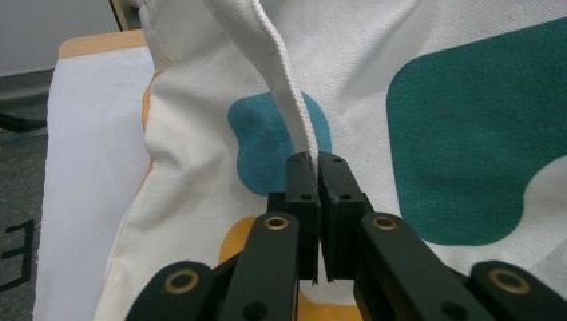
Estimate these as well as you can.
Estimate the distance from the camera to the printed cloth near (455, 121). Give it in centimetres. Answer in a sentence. From where the picture was taken, the printed cloth near (455, 121) is about 15.4 cm away.
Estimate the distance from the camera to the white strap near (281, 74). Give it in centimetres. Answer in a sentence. From where the picture was taken, the white strap near (281, 74) is about 10.8 cm away.
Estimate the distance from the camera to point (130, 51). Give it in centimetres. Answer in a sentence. From where the picture was taken, point (130, 51) is about 36.1 cm away.
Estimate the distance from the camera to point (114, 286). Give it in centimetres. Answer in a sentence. From where the picture was taken, point (114, 286) is about 15.9 cm away.
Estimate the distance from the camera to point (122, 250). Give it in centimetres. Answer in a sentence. From where the picture was taken, point (122, 250) is about 17.2 cm away.
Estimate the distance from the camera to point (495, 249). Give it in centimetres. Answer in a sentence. From where the picture was taken, point (495, 249) is about 15.8 cm away.
